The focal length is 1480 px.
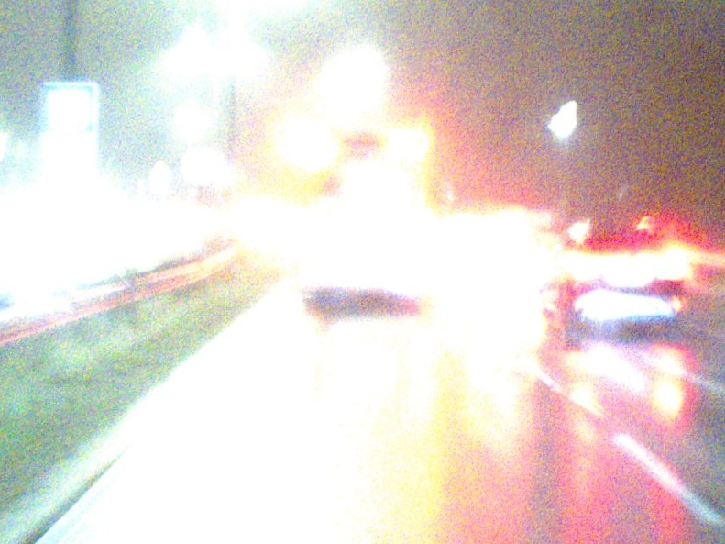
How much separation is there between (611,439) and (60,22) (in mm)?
9216

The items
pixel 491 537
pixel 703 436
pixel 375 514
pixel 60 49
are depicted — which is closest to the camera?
pixel 491 537

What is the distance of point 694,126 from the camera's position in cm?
5290

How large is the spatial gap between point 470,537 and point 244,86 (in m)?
26.3

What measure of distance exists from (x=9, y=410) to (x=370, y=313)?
15562mm

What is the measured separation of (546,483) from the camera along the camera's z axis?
30.2 ft

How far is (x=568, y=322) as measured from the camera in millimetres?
20818

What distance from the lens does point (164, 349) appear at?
59.4 ft

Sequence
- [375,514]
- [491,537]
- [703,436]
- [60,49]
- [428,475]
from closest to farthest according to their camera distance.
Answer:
[491,537] < [375,514] < [428,475] < [703,436] < [60,49]

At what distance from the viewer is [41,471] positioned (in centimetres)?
927

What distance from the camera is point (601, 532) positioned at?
25.2ft

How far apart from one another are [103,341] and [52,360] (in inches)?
81.3

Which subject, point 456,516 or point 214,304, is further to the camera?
point 214,304

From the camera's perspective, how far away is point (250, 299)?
30.8 m

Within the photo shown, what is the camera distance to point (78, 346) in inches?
593

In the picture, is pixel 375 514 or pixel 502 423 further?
pixel 502 423

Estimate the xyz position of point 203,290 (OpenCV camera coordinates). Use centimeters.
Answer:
(-311, 33, 2913)

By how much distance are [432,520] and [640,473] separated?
1.95 metres

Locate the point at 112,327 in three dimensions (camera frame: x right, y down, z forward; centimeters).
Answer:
(-306, 65, 1832)

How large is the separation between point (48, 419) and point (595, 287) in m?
10.8

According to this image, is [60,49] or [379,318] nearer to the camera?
[60,49]

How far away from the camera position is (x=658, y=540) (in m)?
7.48

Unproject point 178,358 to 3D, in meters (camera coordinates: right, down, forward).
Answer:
(-2.09, 0.92, 16.92)
